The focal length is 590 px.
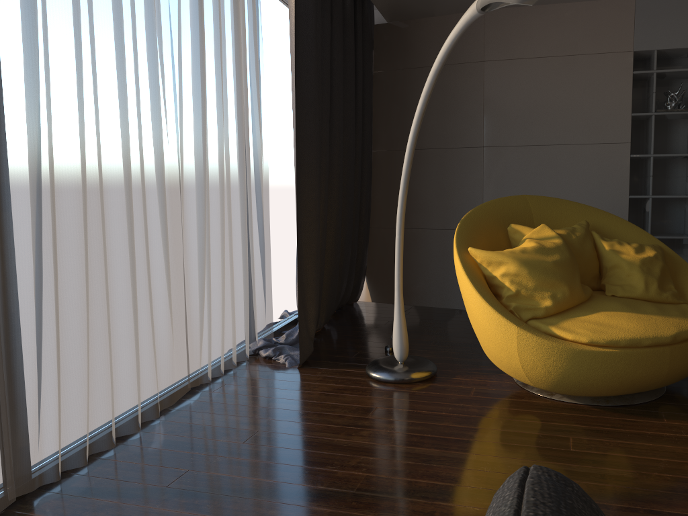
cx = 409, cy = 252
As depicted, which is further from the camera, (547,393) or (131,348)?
(547,393)

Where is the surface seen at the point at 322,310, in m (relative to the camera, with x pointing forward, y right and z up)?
(4.34, -0.63, -0.43)

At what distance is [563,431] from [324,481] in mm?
1058

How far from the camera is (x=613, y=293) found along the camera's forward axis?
3144mm

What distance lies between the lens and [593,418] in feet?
8.78

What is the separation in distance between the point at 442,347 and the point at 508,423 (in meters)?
1.32

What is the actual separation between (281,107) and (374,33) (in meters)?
1.39

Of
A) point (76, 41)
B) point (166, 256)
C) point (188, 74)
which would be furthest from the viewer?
point (188, 74)

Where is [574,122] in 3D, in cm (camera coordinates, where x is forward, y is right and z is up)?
(473, 133, 104)

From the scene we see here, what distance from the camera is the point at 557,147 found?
4.78 m

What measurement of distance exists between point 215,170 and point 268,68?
123cm

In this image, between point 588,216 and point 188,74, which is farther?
point 588,216

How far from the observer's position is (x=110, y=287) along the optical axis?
243 centimetres

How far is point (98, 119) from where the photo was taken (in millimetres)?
2283

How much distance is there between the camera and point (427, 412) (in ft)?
9.09

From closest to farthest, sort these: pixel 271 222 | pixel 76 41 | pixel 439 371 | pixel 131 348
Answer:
pixel 76 41 → pixel 131 348 → pixel 439 371 → pixel 271 222

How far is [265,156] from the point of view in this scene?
390 centimetres

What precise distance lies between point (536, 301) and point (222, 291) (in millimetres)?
1700

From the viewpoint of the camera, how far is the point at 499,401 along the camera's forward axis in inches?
114

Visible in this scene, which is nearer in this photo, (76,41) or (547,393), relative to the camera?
(76,41)

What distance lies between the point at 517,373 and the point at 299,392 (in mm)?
1115

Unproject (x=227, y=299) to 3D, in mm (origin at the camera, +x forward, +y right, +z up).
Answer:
(3397, -1044, -275)

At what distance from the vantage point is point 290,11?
3319 millimetres
